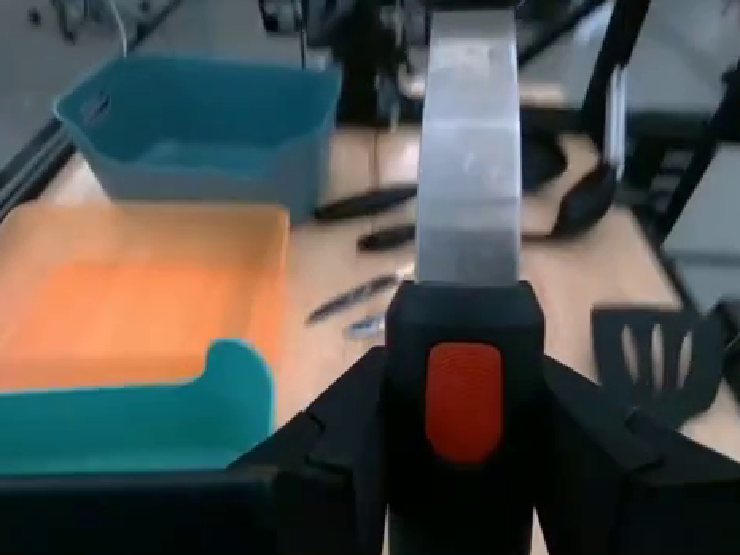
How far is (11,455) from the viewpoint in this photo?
0.373m

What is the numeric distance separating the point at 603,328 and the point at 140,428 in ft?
1.321

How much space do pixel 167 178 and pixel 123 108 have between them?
0.503 feet

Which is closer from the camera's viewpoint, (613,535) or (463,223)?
(613,535)

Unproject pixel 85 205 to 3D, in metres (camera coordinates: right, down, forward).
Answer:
(-0.269, -0.068, 0.509)

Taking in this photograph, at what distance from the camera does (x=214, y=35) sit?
2814 millimetres

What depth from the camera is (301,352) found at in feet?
1.556

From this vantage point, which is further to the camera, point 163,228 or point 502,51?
point 163,228

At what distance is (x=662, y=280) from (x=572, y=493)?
0.586 m

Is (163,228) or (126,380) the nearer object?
(126,380)

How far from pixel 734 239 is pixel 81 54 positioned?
11.293 ft

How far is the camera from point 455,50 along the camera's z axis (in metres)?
0.099

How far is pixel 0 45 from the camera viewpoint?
3.020 metres

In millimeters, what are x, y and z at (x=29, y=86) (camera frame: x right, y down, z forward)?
(-1705, -960, 2712)

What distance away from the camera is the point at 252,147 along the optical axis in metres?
0.691

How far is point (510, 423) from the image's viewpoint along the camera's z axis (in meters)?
0.080

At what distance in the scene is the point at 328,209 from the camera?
2.023ft

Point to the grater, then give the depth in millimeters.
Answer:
(463, 153), 89 millimeters
